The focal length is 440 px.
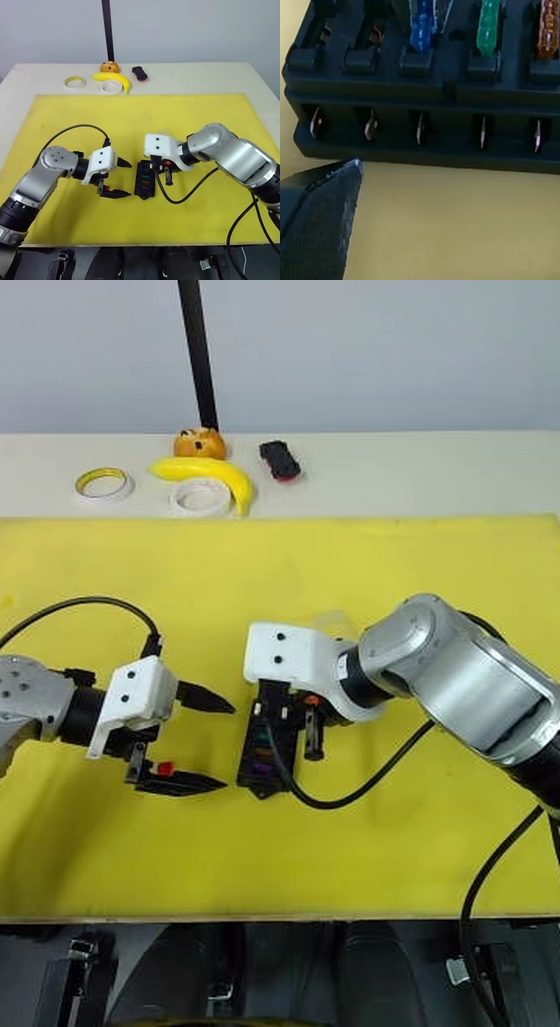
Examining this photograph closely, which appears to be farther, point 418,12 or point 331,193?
point 418,12

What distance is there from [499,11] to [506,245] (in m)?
0.063

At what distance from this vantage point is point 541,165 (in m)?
0.120

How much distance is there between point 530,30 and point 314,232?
0.253ft

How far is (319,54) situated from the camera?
0.119 meters

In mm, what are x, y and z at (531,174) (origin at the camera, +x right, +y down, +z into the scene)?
(33, 10, 127)

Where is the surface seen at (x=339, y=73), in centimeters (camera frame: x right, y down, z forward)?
(-2.1, -1.7, 11.6)

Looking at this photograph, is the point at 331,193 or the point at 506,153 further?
the point at 506,153

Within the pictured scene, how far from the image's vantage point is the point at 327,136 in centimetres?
13.2

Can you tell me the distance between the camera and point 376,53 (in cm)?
11.5

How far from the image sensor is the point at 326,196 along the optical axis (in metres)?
0.081

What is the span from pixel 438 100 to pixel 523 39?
28 millimetres

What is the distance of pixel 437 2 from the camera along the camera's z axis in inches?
4.31

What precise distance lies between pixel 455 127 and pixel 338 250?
51 mm

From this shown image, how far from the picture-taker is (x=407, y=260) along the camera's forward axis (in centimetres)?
11.9

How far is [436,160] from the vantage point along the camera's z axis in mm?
128

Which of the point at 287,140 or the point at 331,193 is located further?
the point at 287,140

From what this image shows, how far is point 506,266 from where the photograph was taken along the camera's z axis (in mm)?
114

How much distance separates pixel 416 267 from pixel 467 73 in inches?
2.08

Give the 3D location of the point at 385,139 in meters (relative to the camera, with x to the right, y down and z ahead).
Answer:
(-0.010, -0.001, 0.128)
